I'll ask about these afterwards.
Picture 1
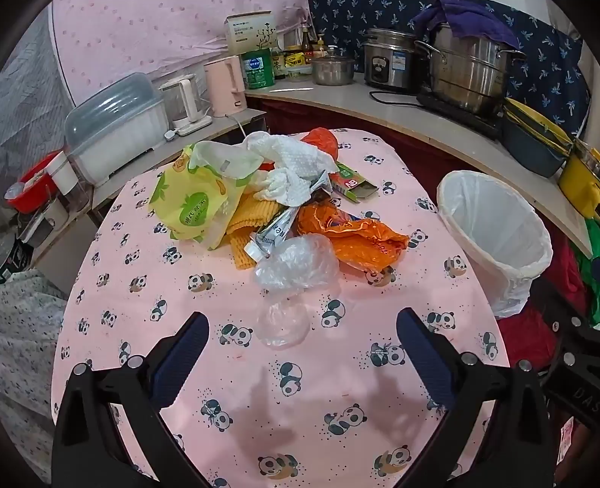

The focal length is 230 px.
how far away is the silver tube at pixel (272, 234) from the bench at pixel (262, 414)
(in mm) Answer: 179 millimetres.
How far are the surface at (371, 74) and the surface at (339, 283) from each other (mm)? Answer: 835 millimetres.
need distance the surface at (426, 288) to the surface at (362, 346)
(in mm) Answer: 102 millimetres.
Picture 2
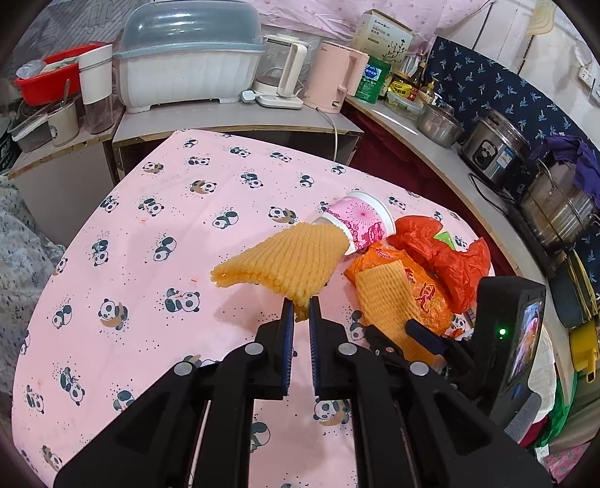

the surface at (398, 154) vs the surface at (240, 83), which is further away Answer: The surface at (398, 154).
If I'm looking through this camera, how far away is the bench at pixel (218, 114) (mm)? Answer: 487 millimetres.
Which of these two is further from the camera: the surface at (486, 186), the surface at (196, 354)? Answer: The surface at (486, 186).
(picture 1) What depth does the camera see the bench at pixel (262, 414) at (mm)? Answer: 170 millimetres.
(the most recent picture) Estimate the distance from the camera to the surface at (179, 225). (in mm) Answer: 244 millimetres.
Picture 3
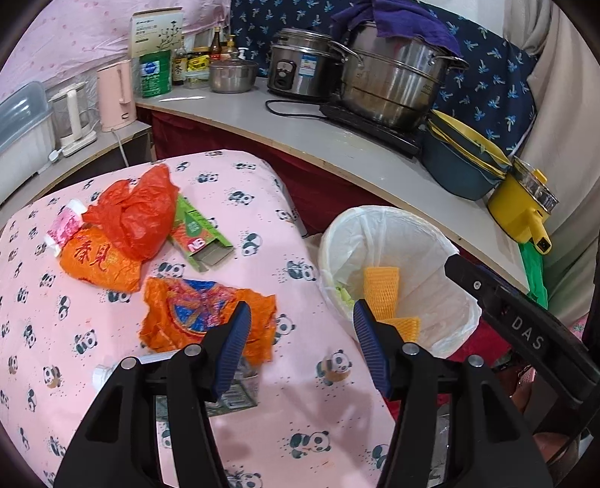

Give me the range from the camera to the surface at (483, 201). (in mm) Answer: 478 millimetres.
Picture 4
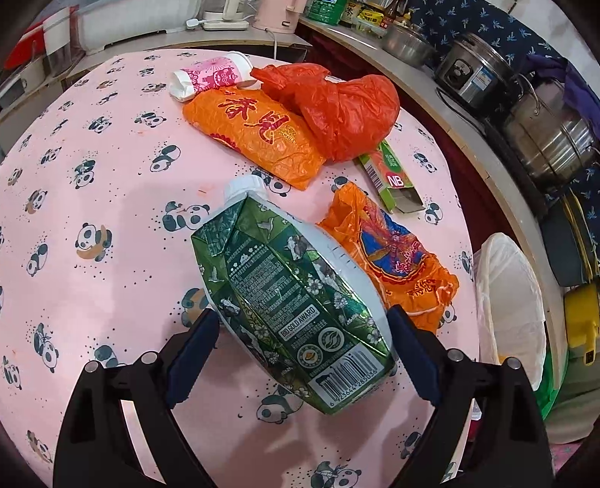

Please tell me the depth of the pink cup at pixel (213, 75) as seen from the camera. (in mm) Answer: 186 millimetres.
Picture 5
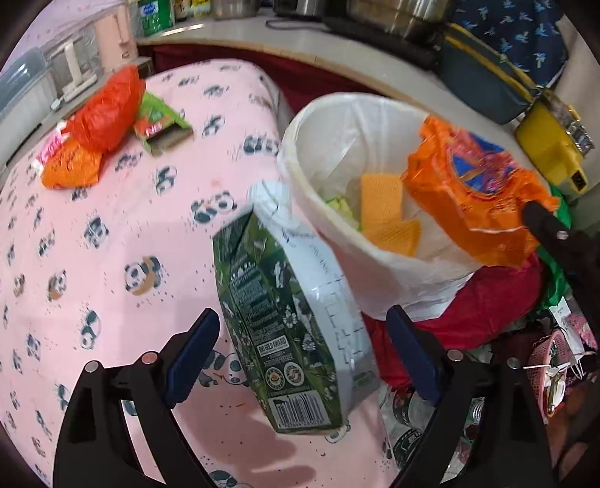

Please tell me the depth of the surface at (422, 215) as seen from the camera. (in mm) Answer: 331 millimetres.
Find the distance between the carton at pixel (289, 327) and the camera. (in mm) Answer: 93 millimetres.
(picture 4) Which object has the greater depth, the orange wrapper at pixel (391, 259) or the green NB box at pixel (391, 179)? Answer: The green NB box.
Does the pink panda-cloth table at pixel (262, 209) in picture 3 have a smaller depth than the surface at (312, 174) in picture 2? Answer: Yes.
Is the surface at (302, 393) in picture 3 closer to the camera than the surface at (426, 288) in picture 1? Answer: Yes.
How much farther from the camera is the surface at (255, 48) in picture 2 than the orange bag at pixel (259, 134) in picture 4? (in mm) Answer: 254 millimetres.
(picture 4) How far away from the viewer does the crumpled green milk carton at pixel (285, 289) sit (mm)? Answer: 100 millimetres.
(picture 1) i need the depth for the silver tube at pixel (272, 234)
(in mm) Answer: 236 millimetres.
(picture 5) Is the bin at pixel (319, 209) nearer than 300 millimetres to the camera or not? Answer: Yes.
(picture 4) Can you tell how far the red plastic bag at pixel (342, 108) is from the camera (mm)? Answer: 155 millimetres.
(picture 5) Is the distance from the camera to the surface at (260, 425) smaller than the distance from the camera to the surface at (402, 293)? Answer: Yes.
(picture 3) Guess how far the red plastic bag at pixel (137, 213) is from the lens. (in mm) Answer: 200 millimetres.
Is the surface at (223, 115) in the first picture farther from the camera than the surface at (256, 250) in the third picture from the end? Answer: Yes.
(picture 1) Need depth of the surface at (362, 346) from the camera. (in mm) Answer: 207 millimetres.
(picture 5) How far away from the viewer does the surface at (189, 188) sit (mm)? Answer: 176 millimetres.
